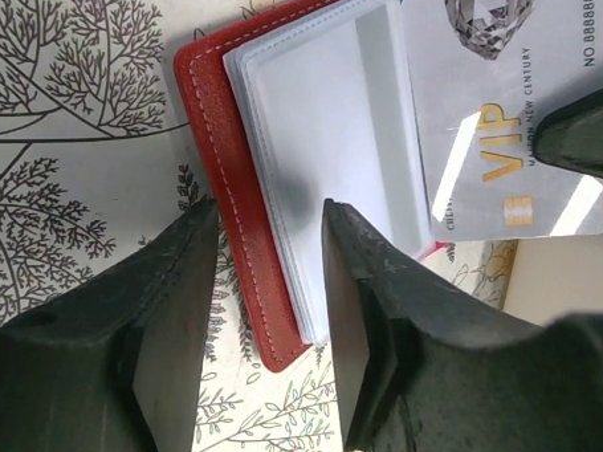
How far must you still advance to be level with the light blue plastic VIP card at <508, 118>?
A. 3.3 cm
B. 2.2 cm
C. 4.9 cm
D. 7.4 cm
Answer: A
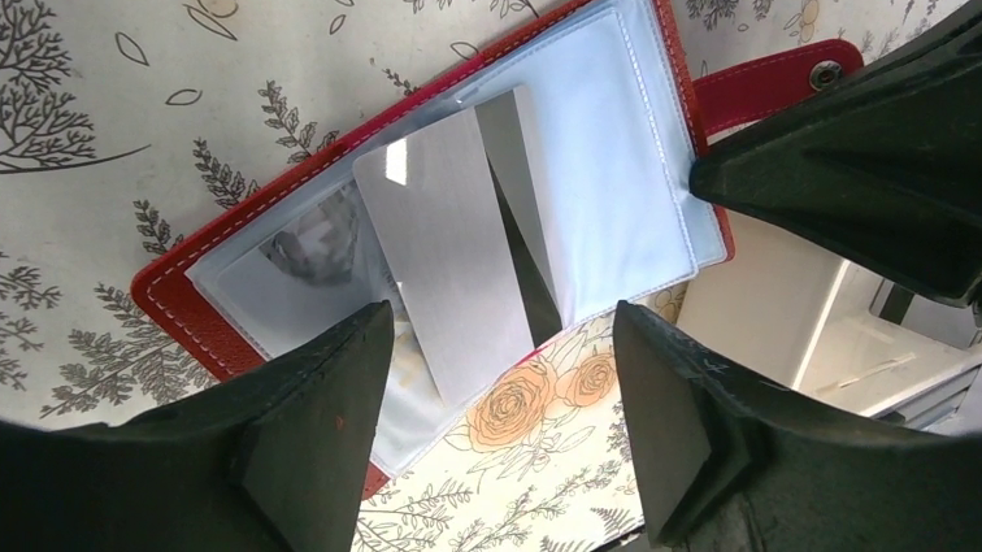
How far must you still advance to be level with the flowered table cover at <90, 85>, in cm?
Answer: 1.1 cm
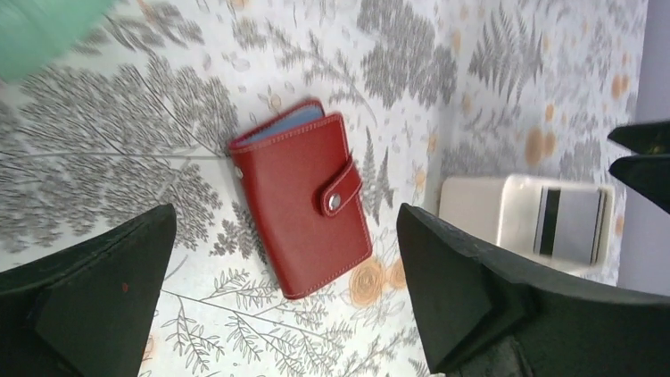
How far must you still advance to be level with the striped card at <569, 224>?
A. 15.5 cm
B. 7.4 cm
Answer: A
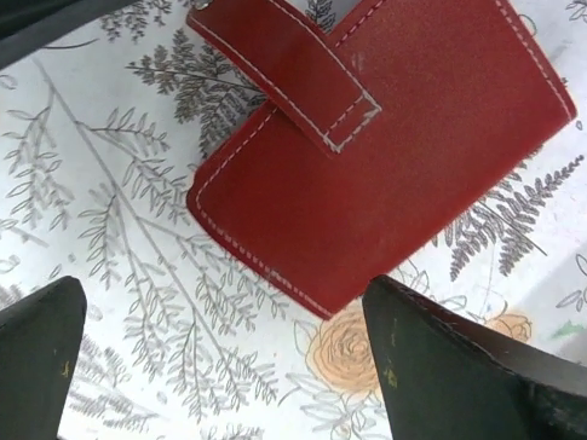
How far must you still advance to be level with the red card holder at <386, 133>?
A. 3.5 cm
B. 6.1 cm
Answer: A
